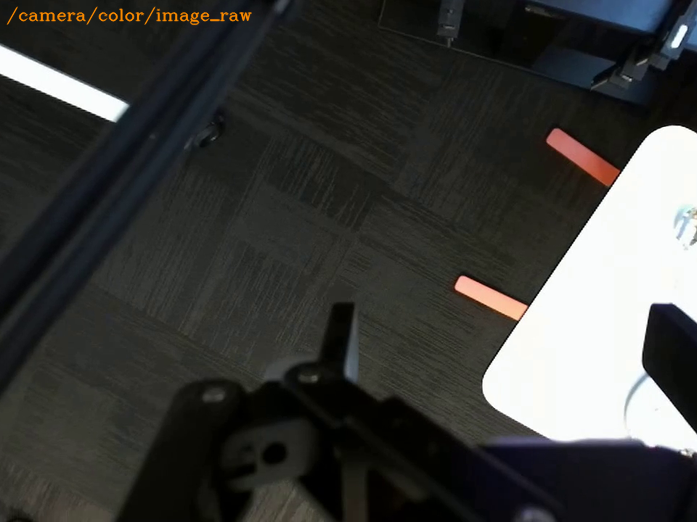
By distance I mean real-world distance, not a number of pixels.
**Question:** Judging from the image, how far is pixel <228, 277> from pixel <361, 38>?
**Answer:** approx. 2.2 feet

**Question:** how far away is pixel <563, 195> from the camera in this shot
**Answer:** approx. 3.9 feet

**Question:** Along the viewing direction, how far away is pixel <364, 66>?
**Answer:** approx. 4.0 feet

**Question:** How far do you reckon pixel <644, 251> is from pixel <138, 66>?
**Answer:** approx. 3.9 feet

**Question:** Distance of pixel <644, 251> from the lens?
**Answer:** approx. 2.0 feet

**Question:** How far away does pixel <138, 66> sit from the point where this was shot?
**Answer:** approx. 4.3 feet

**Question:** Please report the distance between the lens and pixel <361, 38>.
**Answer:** approx. 4.0 feet

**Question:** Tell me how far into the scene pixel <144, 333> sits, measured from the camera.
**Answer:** approx. 4.7 feet

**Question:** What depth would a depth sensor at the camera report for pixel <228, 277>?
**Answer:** approx. 4.5 feet

